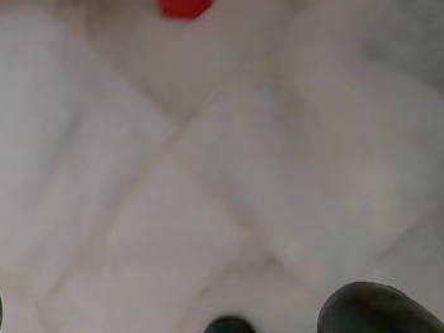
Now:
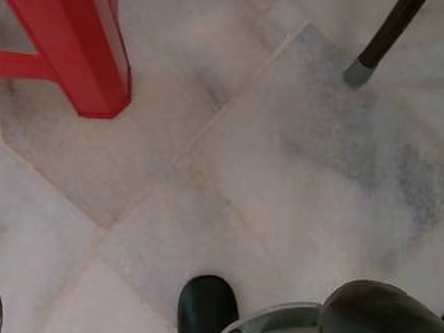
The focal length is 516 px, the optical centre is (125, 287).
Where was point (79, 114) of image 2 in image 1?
[162, 14]
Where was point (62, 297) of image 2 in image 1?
[133, 190]
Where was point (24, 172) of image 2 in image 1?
[104, 69]
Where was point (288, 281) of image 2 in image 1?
[361, 183]
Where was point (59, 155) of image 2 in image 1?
[138, 53]
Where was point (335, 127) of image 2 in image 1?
[416, 32]
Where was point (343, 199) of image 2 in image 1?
[421, 104]
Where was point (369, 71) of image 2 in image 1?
out of view
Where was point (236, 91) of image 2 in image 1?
out of view
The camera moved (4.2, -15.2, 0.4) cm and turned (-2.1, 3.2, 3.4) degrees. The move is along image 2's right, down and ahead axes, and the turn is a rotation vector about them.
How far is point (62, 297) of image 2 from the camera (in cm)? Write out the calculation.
Match in image 1: (133, 190)
Lens distortion: small
Corrected for the turn = (133, 190) rotated by (2.1, -3.2, -3.4) degrees = (98, 171)
Shift in y = 171 - 297 = -126 px
Pixels from centre = 171 - 287 = -116 px
Depth = (focal length * move down - pixels from centre * move ahead) / shift = (516 * (-15.2) - (-116) * 0.4) / (-126) = (-7843.2 - (-46.4)) / (-126) = -7796.8 / (-126) = 61.9 cm
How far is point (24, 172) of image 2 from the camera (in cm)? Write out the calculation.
Match in image 1: (104, 69)
Lens distortion: small
Corrected for the turn = (104, 69) rotated by (2.1, -3.2, -3.4) degrees = (61, 48)
Shift in y = 48 - 172 = -124 px
Pixels from centre = 48 - 287 = -239 px
Depth = (focal length * move down - pixels from centre * move ahead) / shift = (516 * (-15.2) - (-239) * 0.4) / (-124) = (-7843.2 - (-95.6)) / (-124) = -7747.6 / (-124) = 62.5 cm
